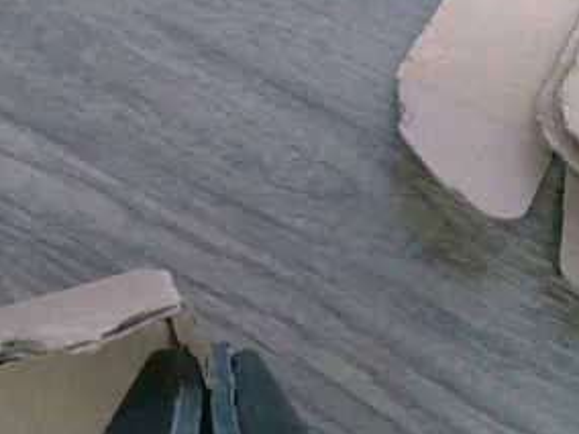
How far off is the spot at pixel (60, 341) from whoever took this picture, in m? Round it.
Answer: 0.08 meters from the camera.
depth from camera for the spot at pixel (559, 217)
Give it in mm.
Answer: The camera is 267 millimeters from the spot at pixel (559, 217).
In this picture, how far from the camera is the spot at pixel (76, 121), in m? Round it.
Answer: The spot at pixel (76, 121) sits about 0.28 meters away.
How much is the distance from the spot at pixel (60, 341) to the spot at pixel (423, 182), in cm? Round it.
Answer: It's about 21 centimeters.
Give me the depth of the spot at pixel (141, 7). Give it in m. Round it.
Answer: Depth: 0.31 meters.
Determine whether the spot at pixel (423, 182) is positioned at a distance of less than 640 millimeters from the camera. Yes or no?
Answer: Yes
